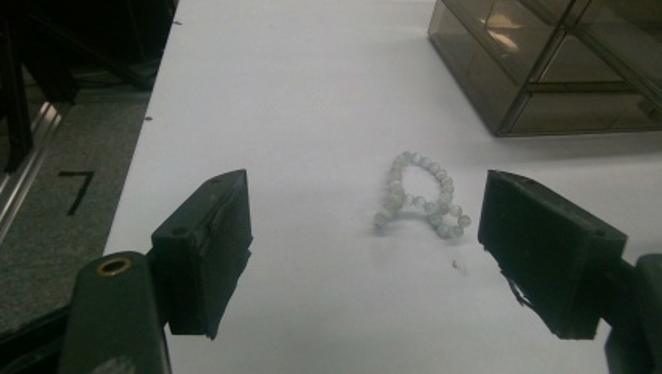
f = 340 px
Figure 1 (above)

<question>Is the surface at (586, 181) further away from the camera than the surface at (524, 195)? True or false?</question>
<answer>true</answer>
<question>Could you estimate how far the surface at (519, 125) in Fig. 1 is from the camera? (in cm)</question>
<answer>20.5cm or so.</answer>
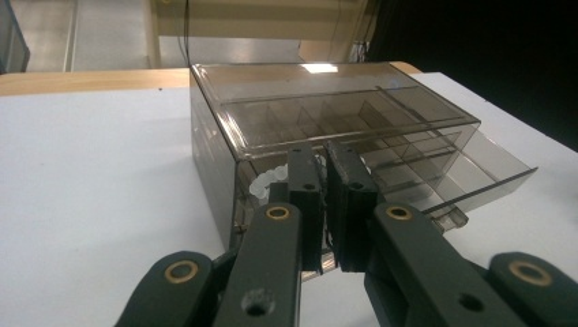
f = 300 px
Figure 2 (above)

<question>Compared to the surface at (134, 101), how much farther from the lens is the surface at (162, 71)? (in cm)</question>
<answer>It's 10.7cm deeper.</answer>
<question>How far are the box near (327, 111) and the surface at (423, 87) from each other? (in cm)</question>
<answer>My estimate is 12.2cm.</answer>
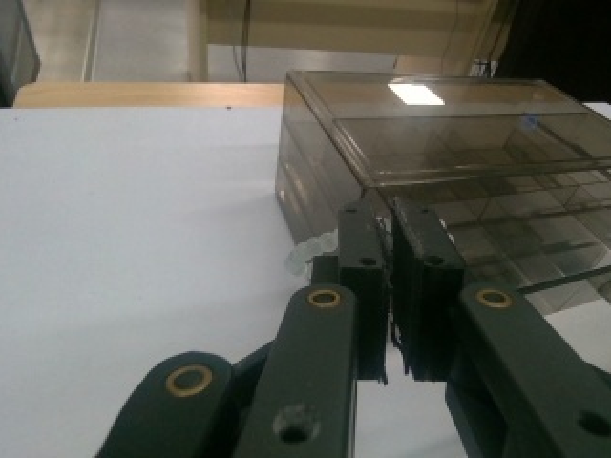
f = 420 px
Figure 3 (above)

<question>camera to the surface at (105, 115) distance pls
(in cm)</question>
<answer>Depth: 40.0cm.</answer>
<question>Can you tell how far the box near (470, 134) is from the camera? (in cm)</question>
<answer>It's about 26.0cm away.</answer>
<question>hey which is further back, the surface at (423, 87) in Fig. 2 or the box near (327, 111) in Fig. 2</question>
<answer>The surface at (423, 87) in Fig. 2 sits farther back.</answer>
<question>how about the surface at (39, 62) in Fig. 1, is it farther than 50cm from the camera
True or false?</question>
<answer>true</answer>
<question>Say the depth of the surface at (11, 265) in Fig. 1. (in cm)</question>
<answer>The camera is 81.0cm from the surface at (11, 265) in Fig. 1.</answer>
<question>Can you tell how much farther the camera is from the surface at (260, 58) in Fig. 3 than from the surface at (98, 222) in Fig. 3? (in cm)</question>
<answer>Just about 152.1cm.</answer>
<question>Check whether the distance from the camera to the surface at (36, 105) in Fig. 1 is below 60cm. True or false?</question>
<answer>false</answer>
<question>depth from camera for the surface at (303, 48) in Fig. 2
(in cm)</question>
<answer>Close to 204.0cm.</answer>
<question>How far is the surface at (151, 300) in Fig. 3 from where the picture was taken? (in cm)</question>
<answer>25.2cm or so.</answer>
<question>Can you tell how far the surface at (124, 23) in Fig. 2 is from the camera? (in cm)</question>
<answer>It's roughly 233.1cm from the lens.</answer>
